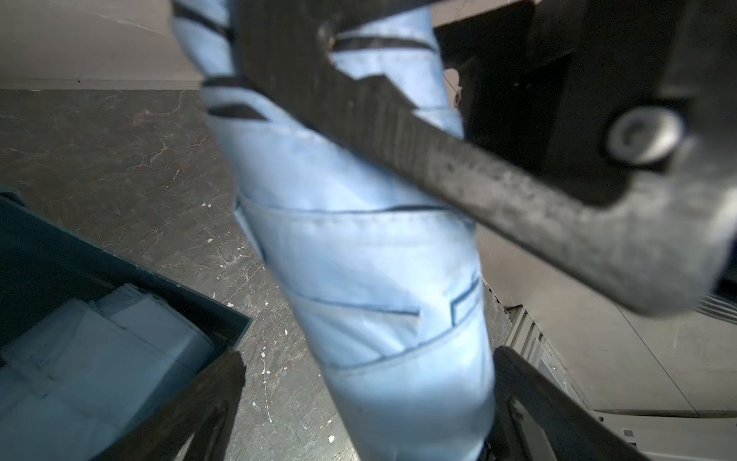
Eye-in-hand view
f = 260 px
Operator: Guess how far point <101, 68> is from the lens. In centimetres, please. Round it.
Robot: It's 39 centimetres away.
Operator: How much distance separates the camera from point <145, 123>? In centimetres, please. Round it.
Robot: Roughly 38 centimetres from the viewpoint.
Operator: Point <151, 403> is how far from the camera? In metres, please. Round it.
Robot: Close to 0.13 metres.
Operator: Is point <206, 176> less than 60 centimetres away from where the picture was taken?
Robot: Yes
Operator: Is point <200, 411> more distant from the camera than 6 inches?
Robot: No
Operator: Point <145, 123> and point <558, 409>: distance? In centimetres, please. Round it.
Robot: That's roughly 53 centimetres.
